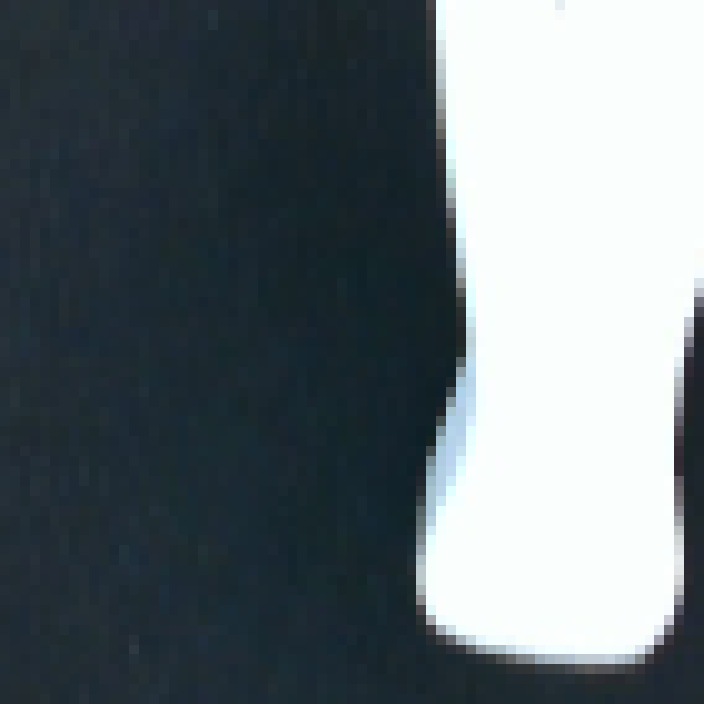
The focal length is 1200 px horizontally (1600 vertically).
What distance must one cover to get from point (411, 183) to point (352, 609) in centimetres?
3.6

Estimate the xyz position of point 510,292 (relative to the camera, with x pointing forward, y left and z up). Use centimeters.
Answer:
(10.3, -1.4, 0.4)

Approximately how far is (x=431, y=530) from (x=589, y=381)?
0.061 ft

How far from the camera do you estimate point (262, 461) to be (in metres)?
0.120

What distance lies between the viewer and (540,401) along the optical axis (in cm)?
10.6

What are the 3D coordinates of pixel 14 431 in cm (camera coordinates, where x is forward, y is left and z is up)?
(11.8, 3.3, -0.6)

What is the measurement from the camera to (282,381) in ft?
0.382

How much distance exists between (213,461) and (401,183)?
29mm

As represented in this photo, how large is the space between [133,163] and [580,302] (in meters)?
0.041

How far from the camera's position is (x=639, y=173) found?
100 millimetres

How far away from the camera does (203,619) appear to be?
0.126 m

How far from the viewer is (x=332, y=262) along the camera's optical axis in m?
0.112

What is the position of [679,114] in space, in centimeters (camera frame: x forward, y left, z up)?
(9.8, -2.7, 1.5)

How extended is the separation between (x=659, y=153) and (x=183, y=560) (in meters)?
0.056

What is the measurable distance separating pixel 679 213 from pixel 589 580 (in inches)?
1.10

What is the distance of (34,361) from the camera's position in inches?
4.56

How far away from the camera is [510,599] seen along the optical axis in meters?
0.113

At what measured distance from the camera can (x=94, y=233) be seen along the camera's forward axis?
4.38 inches
